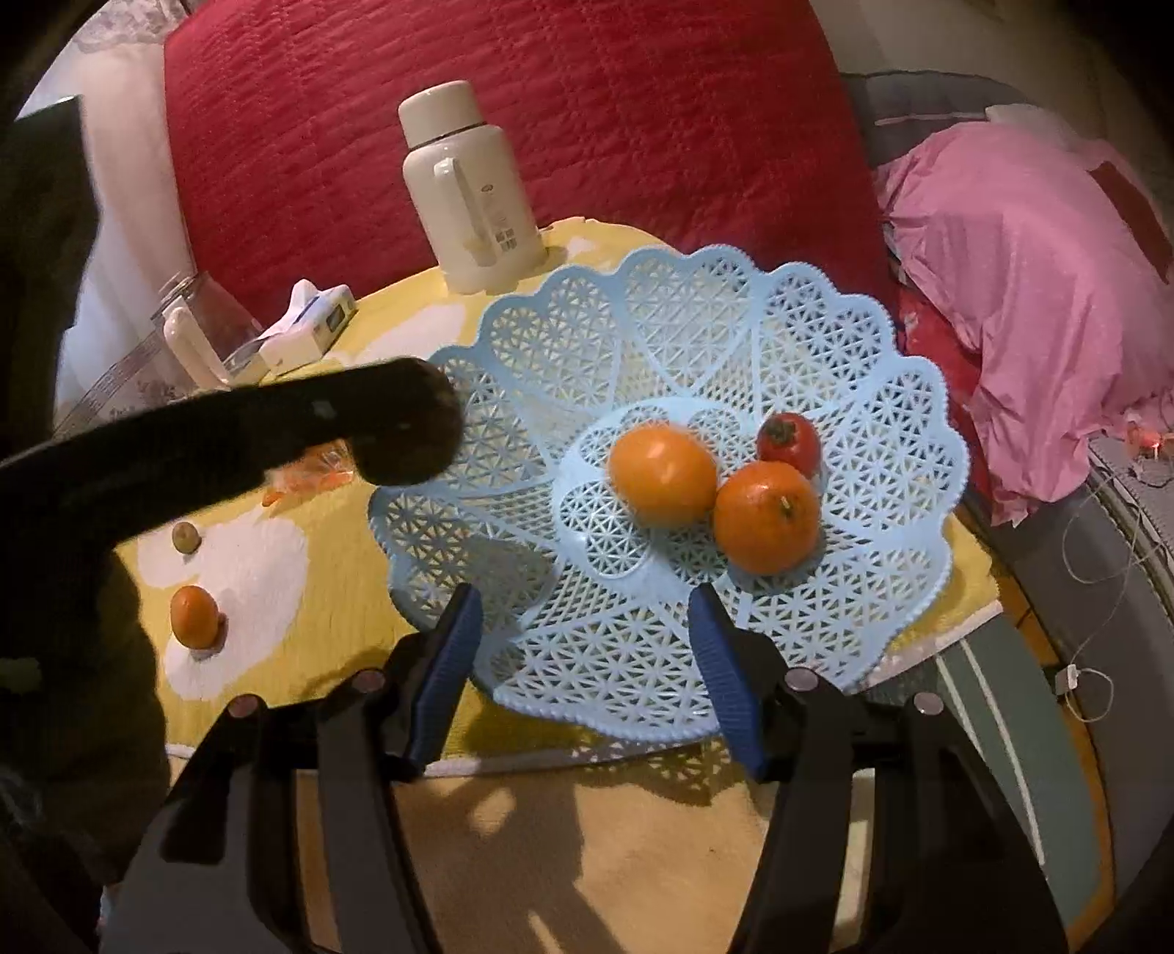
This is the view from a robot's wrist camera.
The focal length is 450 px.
Hey, can you tell me if the orange at [662, 472] is wider than 8 centimeters?
a: Yes
b: No
Answer: b
Tell me: right or left, which way does the small red fruit at [789, 439] have to move to be centred across the width of the photo?
a: left
b: right
Answer: a
Considering the location of the small red fruit at [789, 439], what displacement along the camera's left/right, up/down and forward/back would the light blue lattice basket at [706, 343] need to reach it?
a: 1.8 centimeters right, then 5.3 centimeters up, then 5.2 centimeters back
b: 1.8 centimeters right, then 5.3 centimeters down, then 5.2 centimeters back
Answer: b
How should the orange at [662, 472] be displaced, using the camera's left/right, up/down and forward/back directions, so that it sits where the small red fruit at [789, 439] is?
a: 5.3 centimeters right, then 1.3 centimeters up, then 0.9 centimeters forward
b: 5.3 centimeters left, then 1.3 centimeters up, then 0.9 centimeters forward
Answer: a
